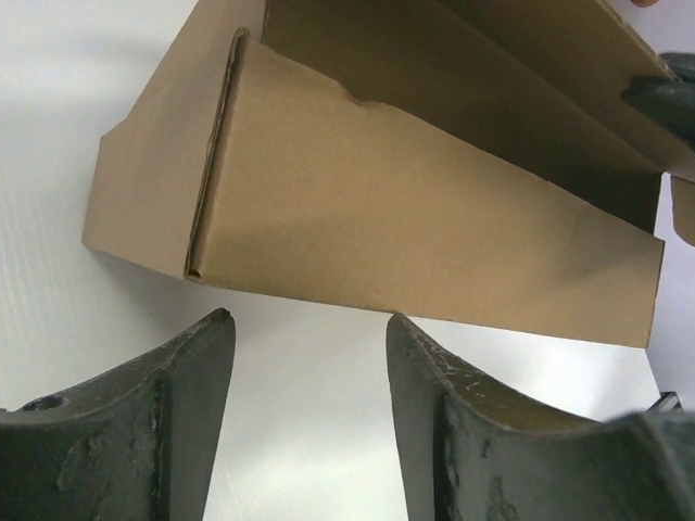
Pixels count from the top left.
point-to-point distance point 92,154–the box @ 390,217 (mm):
206
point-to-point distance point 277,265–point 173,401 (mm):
40
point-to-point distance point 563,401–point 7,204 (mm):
512
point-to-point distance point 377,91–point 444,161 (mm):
40
